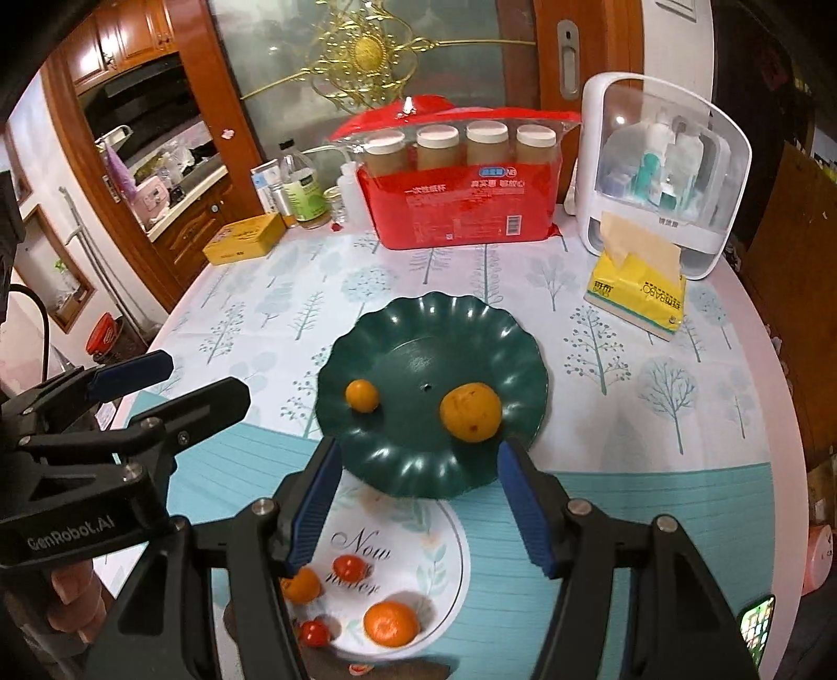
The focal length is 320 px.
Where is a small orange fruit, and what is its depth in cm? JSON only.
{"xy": [362, 396], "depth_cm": 31.1}
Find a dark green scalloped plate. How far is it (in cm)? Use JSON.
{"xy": [419, 325], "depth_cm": 37.9}
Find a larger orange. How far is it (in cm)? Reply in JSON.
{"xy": [471, 412], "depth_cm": 26.4}
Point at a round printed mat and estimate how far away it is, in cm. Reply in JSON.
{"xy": [419, 544], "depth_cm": 25.0}
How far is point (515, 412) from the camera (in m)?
0.295
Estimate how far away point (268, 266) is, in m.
0.537
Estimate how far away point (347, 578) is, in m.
0.222
